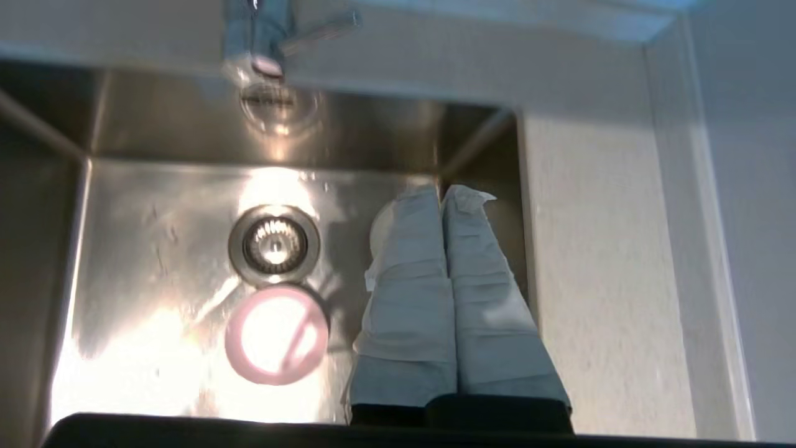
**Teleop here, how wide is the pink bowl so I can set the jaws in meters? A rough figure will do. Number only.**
0.14

